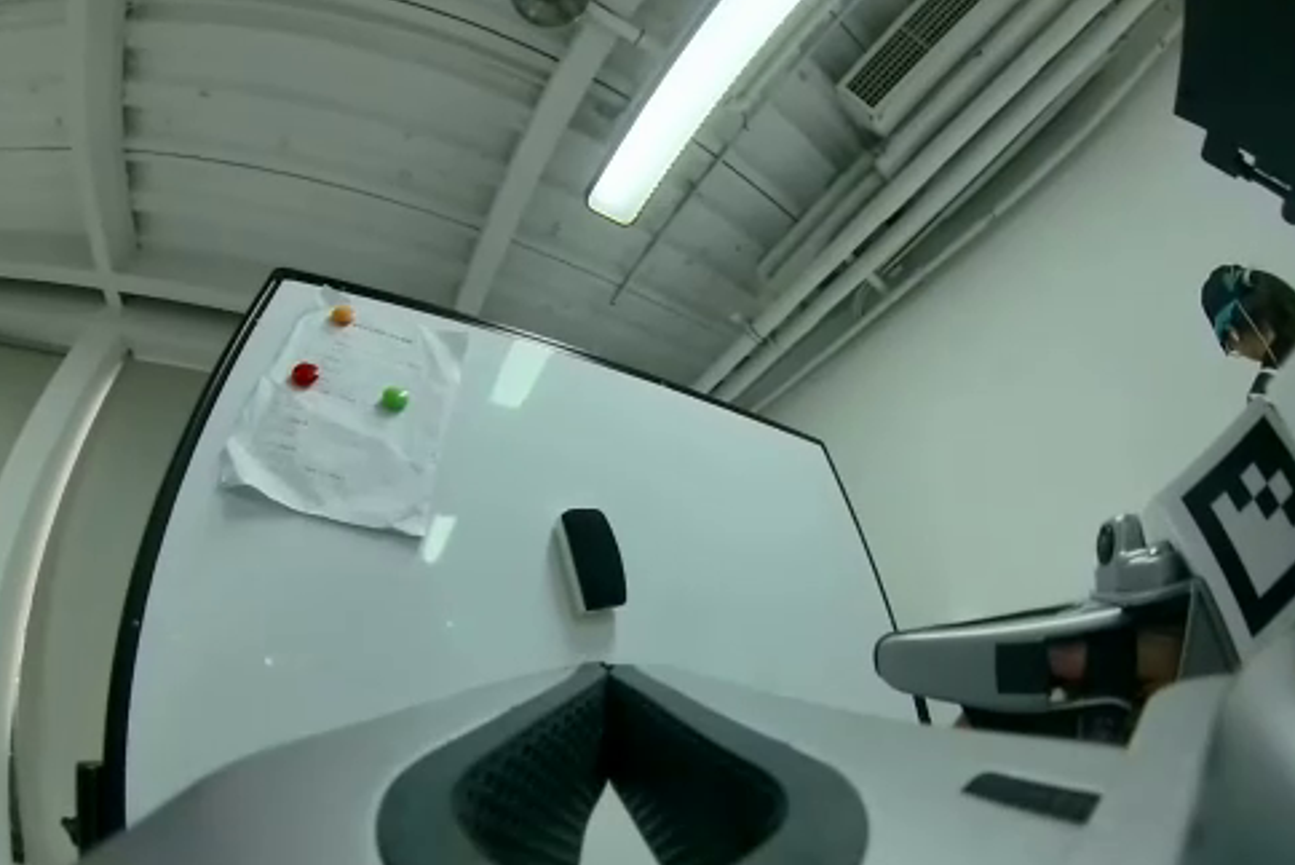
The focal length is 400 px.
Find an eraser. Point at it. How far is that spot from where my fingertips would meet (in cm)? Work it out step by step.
Where the fingertips would meet: pixel (634, 663), depth ≈ 11.0 cm
Eraser: pixel (589, 561), depth ≈ 41.9 cm
Forward = object depth − fingertip depth = 41.9 − 11.0 = 30.9 cm
Right of the fingertips ≈ -2.6 cm
Down from the fingertips ≈ 3.4 cm
Distance = √(forward² + right² + down²) = √(30.9² + (-2.6)² + 3.4²) = 31.2 cm
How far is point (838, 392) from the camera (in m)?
2.046
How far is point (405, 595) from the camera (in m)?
0.334
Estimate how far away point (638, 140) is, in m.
1.060
